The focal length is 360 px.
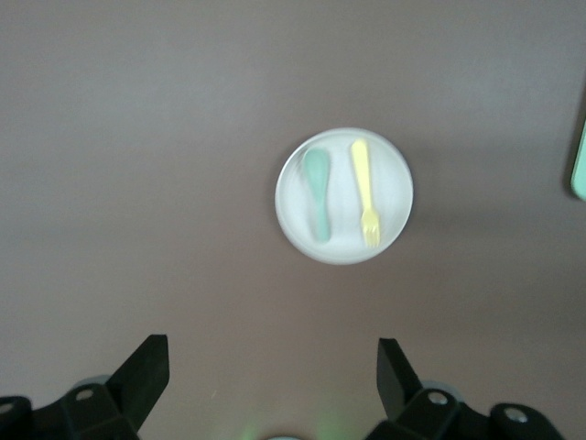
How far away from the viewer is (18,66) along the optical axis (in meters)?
0.504

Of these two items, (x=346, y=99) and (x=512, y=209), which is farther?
(x=512, y=209)

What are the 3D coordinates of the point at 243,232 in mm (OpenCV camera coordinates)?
(-83, 13, 561)

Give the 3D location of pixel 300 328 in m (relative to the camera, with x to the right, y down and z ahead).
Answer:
(0.008, 0.178, 0.604)

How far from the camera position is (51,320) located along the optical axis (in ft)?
2.014

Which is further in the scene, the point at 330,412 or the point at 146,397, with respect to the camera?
the point at 330,412

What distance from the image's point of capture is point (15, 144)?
21.02 inches

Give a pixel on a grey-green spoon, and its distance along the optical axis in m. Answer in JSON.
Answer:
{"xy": [318, 192], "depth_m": 0.535}

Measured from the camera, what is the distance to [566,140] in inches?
20.09

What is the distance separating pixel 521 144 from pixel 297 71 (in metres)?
0.342

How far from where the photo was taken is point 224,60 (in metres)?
0.494

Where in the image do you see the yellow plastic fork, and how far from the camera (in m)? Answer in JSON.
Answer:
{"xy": [365, 188], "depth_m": 0.531}

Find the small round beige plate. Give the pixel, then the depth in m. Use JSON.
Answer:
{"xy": [393, 192], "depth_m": 0.534}

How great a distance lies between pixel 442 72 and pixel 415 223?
0.218m

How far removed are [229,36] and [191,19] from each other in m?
0.055

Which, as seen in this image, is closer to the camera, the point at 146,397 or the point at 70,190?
the point at 146,397

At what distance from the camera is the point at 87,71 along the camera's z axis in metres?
0.503

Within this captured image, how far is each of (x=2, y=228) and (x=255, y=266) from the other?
41.5 centimetres

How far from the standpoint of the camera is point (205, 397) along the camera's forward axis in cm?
64.8

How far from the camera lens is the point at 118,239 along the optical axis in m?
0.570
